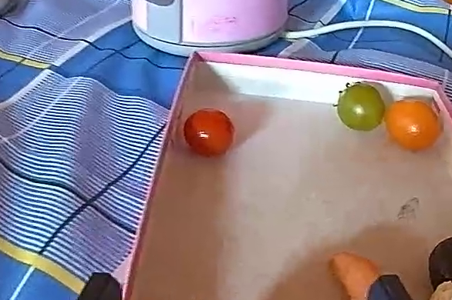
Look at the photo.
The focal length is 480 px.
Which way should I push the red tomato @ [209, 131] to get it closer to the small orange fruit @ [413, 124]: left or right, from the camera's view?
Right
Does the right half of the photo contain more or less of the green tomato @ [359, 105] than the left half?
More
If a plate must go to the left of both the green tomato @ [359, 105] and the red tomato @ [209, 131] in the image, which one must it go beside, the green tomato @ [359, 105] or the red tomato @ [209, 131]?
The red tomato
